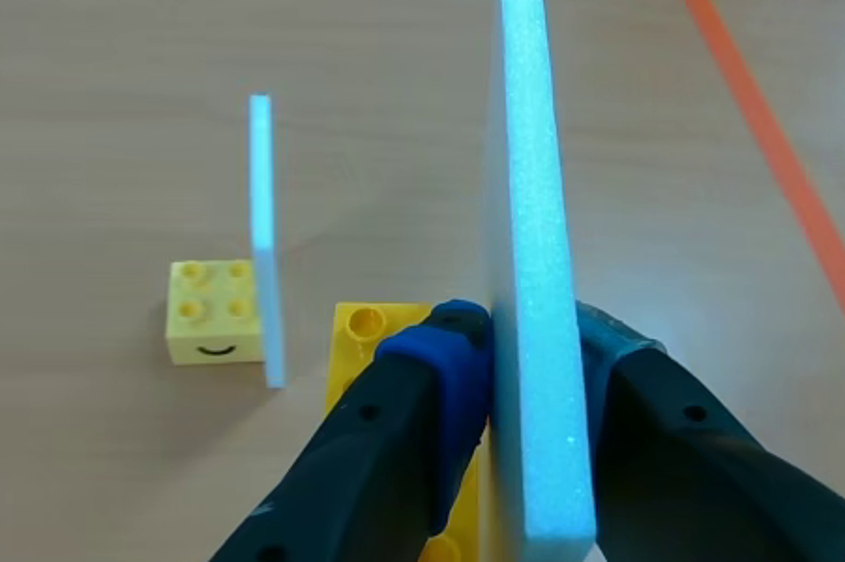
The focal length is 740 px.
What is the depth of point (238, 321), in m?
0.245
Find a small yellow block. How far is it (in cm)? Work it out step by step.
Position in the image: (214, 328)
Endpoints: (213, 261), (213, 362)
Span in pixels = 362 − 261 = 101 px
Physical span ≈ 3.5 cm
Depth = focal length × physical span ÷ span in pixels = 740 × 3.5 ÷ 101 = 25.6 cm
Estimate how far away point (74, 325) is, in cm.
25.8
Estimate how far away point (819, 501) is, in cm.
7.2
